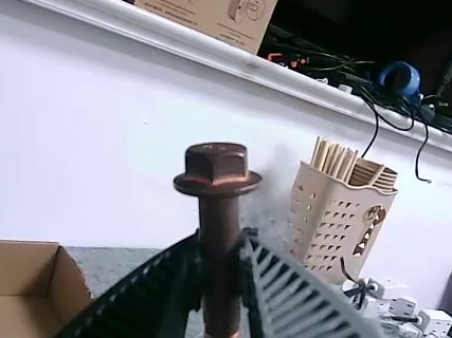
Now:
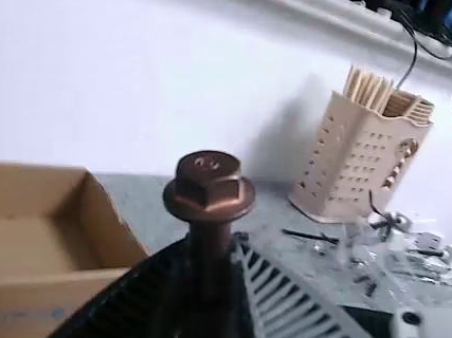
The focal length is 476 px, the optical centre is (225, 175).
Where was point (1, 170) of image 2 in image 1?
out of view
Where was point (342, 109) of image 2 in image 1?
[310, 179]
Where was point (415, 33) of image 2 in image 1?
[375, 106]
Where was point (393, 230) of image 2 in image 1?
[367, 297]
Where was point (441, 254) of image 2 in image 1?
[416, 319]
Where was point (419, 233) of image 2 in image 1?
[393, 300]
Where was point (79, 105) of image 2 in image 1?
[53, 179]
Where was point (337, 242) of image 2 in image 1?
hidden
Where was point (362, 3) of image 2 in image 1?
[324, 80]
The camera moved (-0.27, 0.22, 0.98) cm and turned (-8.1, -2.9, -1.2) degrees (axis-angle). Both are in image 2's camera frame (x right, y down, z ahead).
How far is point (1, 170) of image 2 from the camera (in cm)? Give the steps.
Match in image 1: out of view, so can't triangulate
Depth ~ 36.9 cm
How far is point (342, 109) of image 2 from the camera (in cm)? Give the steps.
Match in image 1: (310, 179)
Lens distortion: small
With the camera's turn undone = (310, 179) rotated by (8.1, 2.9, 1.2) degrees = (337, 113)
Disparity in x = 337 - 342 = -5 px, too small to triangulate
Depth ~ 60.5 cm
